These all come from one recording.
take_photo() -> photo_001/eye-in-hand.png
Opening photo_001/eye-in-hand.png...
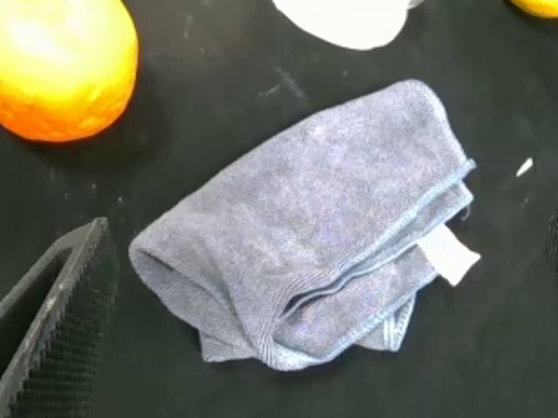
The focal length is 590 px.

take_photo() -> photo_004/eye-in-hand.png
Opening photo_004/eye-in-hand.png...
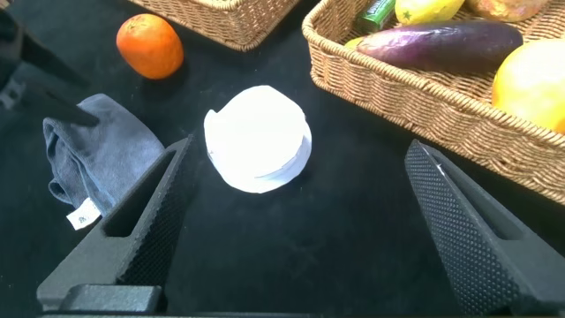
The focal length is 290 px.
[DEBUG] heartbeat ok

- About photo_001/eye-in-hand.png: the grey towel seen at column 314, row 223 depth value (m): 0.283
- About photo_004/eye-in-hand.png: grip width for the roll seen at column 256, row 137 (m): 0.099
